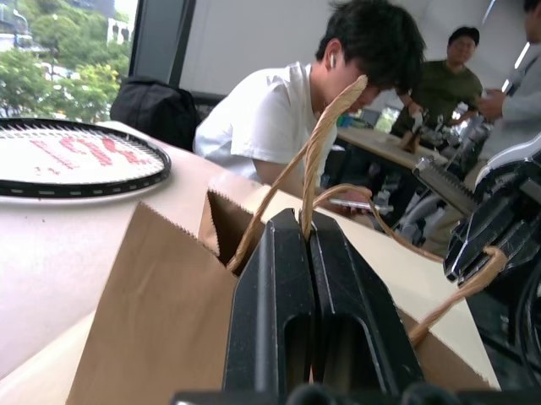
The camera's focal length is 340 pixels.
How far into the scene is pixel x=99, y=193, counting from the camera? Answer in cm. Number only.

40.3

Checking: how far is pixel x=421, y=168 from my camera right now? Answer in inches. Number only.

8.7

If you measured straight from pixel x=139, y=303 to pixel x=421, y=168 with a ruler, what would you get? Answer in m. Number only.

0.187

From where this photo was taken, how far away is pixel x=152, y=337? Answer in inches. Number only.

5.1

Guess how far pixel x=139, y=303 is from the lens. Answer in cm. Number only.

13.4

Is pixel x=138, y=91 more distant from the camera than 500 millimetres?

Yes

